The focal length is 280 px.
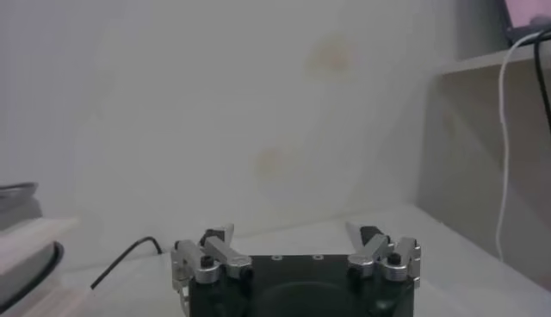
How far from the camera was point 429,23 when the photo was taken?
1.732ft

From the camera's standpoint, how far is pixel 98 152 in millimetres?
525

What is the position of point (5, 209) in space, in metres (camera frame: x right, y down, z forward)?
(-0.216, 0.036, 0.223)

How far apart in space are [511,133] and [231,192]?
1.915ft

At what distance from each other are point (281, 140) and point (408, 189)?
293mm

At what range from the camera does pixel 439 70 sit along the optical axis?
21.53 inches

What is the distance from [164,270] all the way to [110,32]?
1.390 ft

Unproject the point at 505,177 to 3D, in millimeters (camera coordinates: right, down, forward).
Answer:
(481, 28, 591)

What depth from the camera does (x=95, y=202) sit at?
54.2cm

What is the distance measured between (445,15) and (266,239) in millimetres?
544

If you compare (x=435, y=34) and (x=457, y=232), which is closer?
(x=435, y=34)

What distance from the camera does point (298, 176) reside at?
0.569m

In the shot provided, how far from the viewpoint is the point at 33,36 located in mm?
468

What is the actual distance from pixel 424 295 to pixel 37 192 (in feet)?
2.186

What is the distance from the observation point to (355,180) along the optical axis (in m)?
0.583

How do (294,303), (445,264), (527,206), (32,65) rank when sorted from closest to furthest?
(294,303), (445,264), (32,65), (527,206)

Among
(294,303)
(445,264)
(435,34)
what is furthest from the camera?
(435,34)

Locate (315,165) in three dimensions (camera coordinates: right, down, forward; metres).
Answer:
(0.075, 0.004, 0.567)

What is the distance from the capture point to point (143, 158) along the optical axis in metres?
0.531

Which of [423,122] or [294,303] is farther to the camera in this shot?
[423,122]

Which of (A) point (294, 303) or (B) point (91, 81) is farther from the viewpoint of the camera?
(B) point (91, 81)

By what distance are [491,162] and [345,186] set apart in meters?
0.321

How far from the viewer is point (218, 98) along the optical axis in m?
0.518
